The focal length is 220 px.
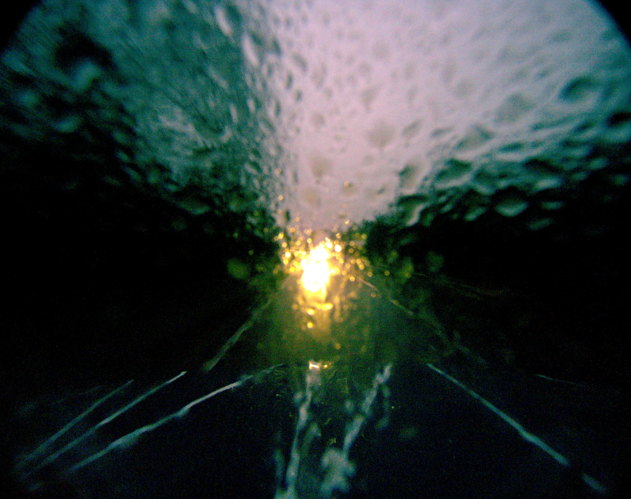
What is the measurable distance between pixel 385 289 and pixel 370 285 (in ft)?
3.68

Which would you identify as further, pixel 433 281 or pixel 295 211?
pixel 295 211

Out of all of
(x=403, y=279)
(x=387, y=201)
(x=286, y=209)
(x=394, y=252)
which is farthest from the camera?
(x=387, y=201)

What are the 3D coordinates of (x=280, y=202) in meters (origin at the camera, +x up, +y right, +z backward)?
(4.09, -3.01, -18.23)

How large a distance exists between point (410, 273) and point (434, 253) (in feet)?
29.0

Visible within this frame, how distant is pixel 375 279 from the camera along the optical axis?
1170 centimetres

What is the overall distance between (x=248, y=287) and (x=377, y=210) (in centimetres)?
4572

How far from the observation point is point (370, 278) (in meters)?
12.2

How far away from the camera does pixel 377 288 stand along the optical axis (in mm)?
8970

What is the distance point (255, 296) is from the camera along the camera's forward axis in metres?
8.19

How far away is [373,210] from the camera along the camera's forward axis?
5188 cm

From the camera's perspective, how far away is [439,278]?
11.6 m

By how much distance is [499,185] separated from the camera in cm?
2129

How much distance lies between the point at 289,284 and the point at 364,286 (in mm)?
3607

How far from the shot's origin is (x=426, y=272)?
14.4 m

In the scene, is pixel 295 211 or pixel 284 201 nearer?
pixel 284 201

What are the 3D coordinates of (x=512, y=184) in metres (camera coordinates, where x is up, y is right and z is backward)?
(6.67, 19.47, -22.08)

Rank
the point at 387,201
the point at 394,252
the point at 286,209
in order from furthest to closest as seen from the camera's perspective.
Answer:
1. the point at 387,201
2. the point at 394,252
3. the point at 286,209

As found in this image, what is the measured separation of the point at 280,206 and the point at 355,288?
11508mm

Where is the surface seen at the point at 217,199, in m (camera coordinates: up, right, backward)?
(4.45, -8.43, -18.83)

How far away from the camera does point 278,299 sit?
25.9 ft

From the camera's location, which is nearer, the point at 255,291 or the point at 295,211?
the point at 255,291

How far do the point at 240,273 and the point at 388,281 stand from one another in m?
10.9
